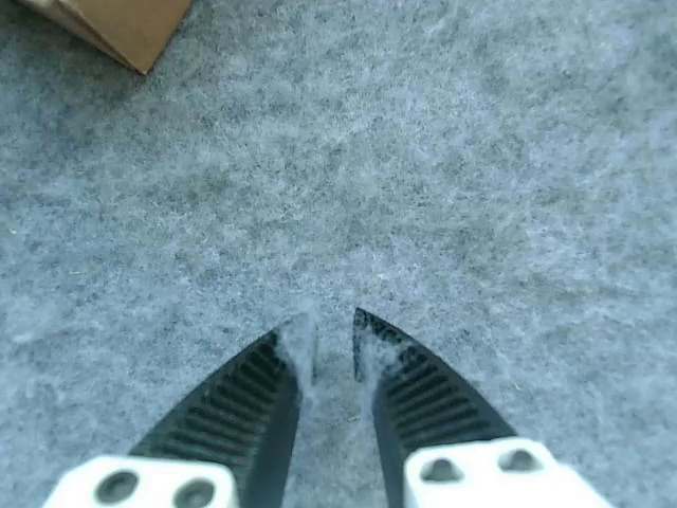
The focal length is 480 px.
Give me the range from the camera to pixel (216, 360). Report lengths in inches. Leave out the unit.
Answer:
5.3
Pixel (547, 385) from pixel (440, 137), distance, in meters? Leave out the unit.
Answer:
0.071
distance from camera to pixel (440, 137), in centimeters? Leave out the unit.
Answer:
13.2
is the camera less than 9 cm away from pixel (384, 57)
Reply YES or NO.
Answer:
NO
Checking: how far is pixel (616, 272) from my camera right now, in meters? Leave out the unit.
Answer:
0.124
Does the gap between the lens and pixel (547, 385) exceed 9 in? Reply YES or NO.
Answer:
NO
